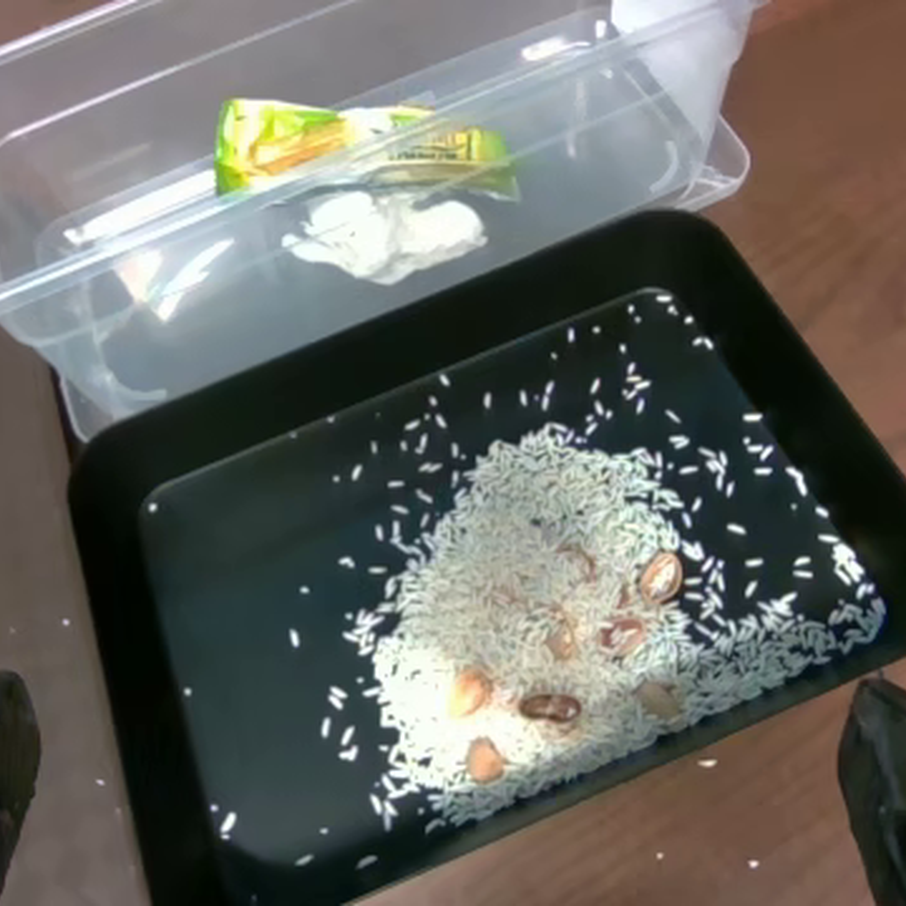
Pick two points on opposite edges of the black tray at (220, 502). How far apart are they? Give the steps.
Actual size ≈ 27.1 cm
Opposite edges: (113, 712), (848, 409)
Size in the image = √((848 - 113)² + (712 - 409)²) = 795 px
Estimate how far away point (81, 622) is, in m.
0.316
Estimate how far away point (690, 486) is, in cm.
30.8
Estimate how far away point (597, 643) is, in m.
0.287
